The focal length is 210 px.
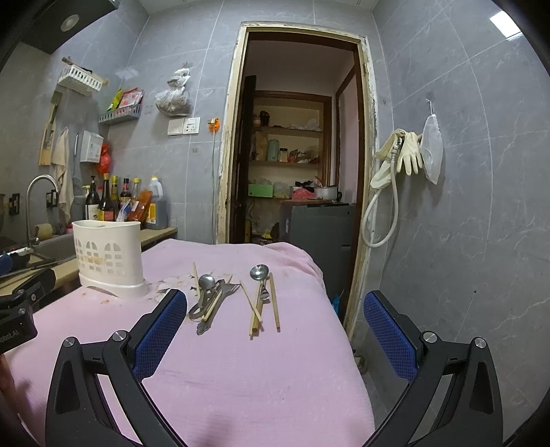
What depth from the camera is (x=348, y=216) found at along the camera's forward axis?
137.7 cm

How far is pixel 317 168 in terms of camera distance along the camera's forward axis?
7.425 ft

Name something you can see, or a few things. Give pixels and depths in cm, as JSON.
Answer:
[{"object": "pink cloth", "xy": [241, 371], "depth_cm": 18.9}, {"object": "doorway", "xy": [295, 134], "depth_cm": 220.3}, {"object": "fork", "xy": [229, 291], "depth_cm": 38.5}]

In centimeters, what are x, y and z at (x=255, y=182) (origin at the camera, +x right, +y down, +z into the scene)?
(-19.3, -50.7, 225.7)

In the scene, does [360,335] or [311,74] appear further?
[311,74]

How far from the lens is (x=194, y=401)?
139mm

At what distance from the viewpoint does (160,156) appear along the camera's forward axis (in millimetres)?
921

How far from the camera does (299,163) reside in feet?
7.232

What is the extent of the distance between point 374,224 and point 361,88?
0.780m

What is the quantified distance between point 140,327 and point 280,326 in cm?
24.2

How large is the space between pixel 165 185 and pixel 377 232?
3.604ft

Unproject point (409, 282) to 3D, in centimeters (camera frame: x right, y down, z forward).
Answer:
(58.6, 22.5, 74.8)

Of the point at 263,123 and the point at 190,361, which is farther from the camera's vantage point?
the point at 263,123

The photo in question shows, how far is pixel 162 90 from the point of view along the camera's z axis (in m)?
0.857

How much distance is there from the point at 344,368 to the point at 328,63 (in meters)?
2.358

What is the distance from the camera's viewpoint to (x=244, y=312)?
0.316 metres

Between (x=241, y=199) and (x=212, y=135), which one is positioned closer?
(x=212, y=135)

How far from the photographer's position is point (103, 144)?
81.2cm
